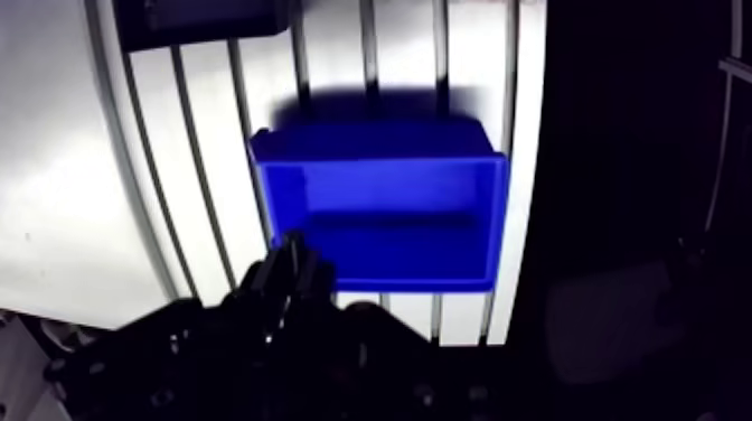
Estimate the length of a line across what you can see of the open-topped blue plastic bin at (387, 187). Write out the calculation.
Physical size ≈ 11.8 cm
Edges: (377, 121), (382, 291)
Apparent size = sqrt((382 - 377)^2 + (291 - 121)^2) = 170 px
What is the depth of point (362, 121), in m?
0.302
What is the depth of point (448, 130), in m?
0.280
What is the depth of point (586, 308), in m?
0.957
